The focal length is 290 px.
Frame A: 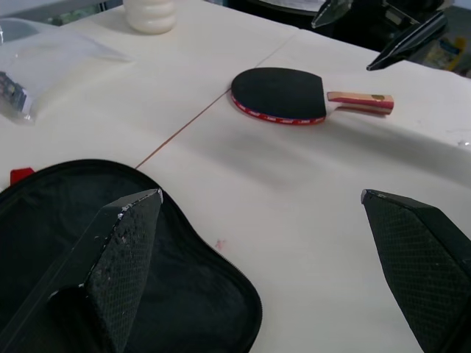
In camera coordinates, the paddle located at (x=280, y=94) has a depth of 17.2 in.
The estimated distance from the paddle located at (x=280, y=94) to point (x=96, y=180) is 11.2 in.
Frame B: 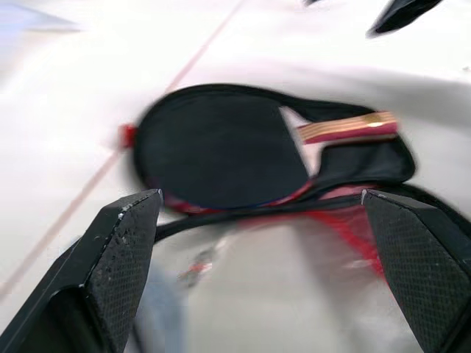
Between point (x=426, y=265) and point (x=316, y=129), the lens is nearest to point (x=426, y=265).
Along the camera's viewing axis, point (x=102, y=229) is 2.7 in out.
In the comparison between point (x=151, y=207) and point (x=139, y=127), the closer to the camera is point (x=151, y=207).
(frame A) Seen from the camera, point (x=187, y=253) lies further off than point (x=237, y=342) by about 1.7 in.
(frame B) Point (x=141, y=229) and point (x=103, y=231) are 0.6 in apart.
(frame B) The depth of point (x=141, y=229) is 3.2 in.
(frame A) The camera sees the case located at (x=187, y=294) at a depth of 9.1 in.
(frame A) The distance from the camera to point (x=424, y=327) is 2.7 in.
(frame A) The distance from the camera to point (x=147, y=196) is 3.5 in.
